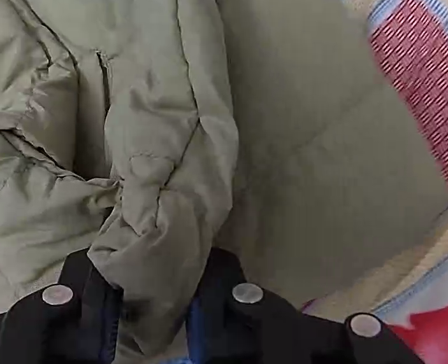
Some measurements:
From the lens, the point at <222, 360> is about 7.4cm away.
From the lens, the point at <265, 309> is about 8.0cm away.
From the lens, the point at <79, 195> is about 11.7cm away.
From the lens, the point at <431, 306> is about 14.2cm away.
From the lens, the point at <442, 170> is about 15.7cm away.
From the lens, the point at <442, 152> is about 15.8cm away.
